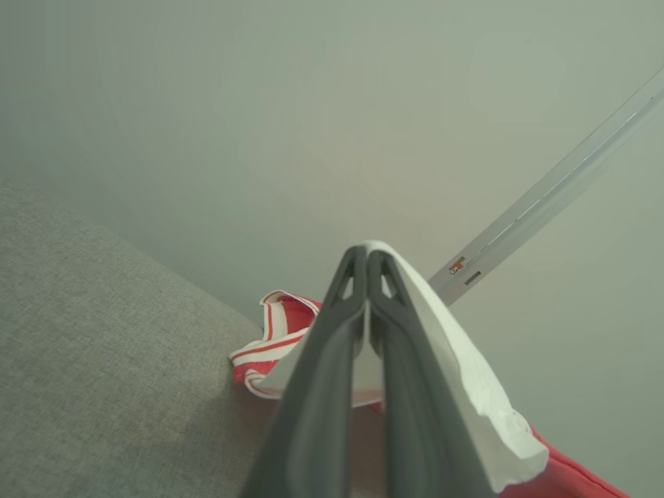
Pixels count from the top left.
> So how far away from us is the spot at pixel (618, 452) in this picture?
81.1 centimetres
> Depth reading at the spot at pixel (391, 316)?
7.7 centimetres
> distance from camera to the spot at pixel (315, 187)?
54.1 centimetres
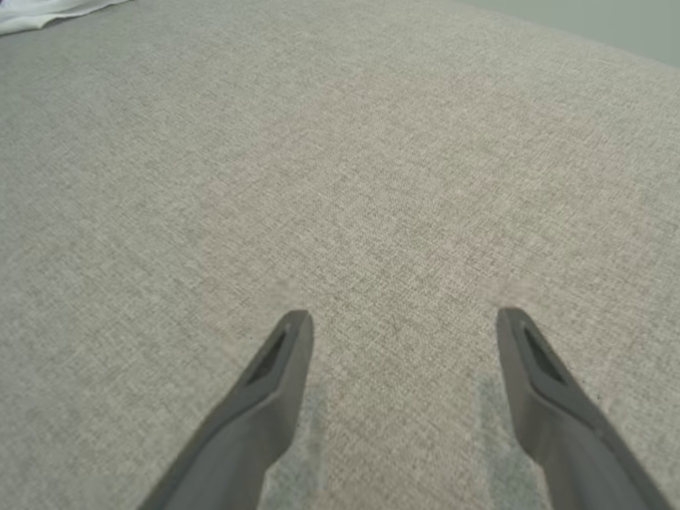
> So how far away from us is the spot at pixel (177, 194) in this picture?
18.9 centimetres
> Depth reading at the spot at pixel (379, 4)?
30.7 centimetres
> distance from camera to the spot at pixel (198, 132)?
21.6 centimetres
